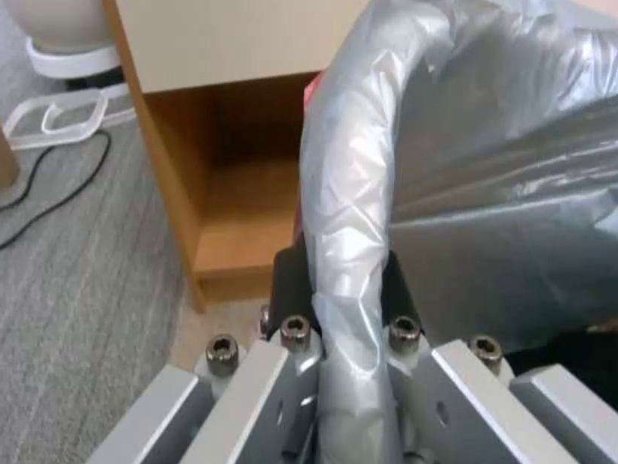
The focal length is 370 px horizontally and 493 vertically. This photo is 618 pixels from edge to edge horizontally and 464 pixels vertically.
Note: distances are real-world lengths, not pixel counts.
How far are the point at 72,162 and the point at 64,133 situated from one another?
0.106 metres

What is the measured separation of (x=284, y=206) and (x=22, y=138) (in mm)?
733

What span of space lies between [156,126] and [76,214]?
16.92 inches

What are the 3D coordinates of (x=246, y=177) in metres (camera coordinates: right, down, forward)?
(-0.106, -0.070, 0.624)

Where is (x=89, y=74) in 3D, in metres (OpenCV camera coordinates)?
(-0.575, -0.309, 0.934)

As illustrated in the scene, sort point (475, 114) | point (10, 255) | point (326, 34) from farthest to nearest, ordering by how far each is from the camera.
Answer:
1. point (10, 255)
2. point (326, 34)
3. point (475, 114)

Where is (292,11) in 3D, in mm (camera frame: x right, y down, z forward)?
(-15, -150, 332)

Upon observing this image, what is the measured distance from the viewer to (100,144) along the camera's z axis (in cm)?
84.5

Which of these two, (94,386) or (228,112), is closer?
(94,386)

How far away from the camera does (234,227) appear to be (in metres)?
0.554

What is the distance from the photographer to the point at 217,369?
93 mm

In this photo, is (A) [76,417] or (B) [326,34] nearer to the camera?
(B) [326,34]

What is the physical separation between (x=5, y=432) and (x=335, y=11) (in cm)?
54.7

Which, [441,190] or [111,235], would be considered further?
[111,235]

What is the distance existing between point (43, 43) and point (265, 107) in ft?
2.146

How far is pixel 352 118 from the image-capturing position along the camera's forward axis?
0.359ft

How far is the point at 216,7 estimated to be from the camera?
12.75 inches

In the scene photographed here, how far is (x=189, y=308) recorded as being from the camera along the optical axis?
1.824ft

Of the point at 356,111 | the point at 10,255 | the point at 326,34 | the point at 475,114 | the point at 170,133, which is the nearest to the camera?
the point at 356,111

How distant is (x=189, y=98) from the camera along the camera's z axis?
52.5cm

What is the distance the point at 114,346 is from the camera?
52.1cm

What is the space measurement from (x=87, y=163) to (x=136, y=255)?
0.299m

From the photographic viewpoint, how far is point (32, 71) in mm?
1119
